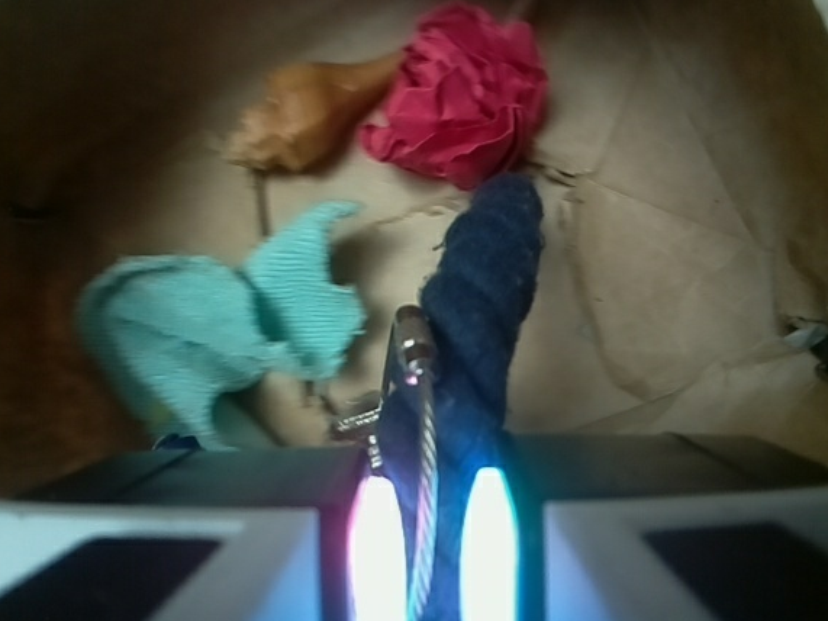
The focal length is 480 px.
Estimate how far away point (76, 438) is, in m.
0.185
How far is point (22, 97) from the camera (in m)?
0.150
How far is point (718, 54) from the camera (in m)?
0.148
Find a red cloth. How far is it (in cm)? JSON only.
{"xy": [467, 99], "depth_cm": 14.4}
